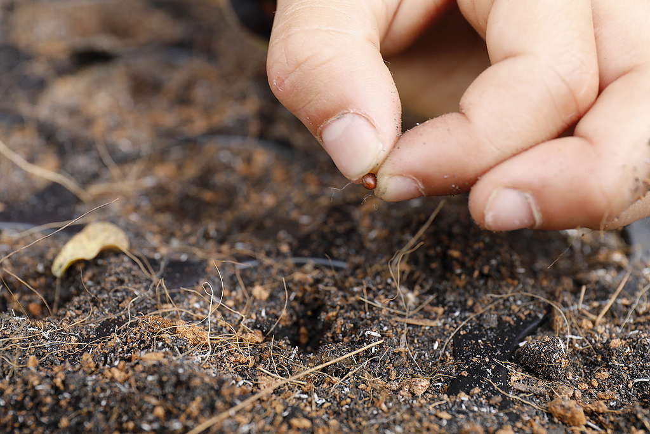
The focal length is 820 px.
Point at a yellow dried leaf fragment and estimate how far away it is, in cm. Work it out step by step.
Pixel: (89, 245)
Edges: (52, 264), (122, 229)
Apparent size = √((122 - 52)² + (264 - 229)²) = 78 px
Physical size ≈ 1.4 cm
Distance from the camera = focal length × physical size / apparent size = 820 × 1.4 / 78 = 14.7 cm
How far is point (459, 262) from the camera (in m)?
0.151
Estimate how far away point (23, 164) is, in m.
0.182
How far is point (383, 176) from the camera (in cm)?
12.7
